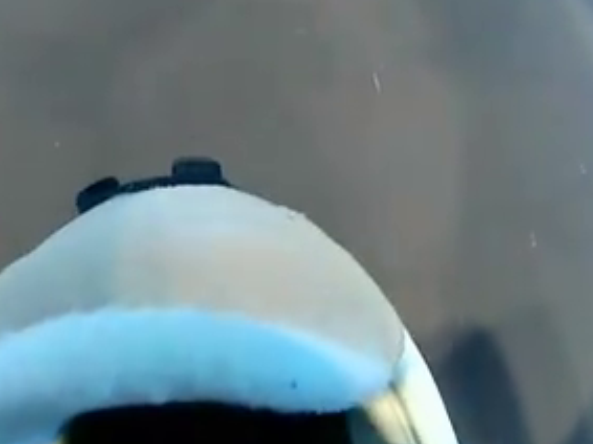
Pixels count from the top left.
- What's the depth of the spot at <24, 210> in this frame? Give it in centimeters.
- Close to 13.8 centimeters.
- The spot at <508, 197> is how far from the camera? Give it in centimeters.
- About 17.6 centimeters.
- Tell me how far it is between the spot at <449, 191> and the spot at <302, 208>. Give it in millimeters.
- approx 61 millimeters
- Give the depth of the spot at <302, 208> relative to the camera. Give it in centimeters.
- It's about 15.8 centimeters away.
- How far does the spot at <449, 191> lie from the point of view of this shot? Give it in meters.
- About 0.170 meters.
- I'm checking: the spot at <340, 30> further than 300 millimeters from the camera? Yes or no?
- No
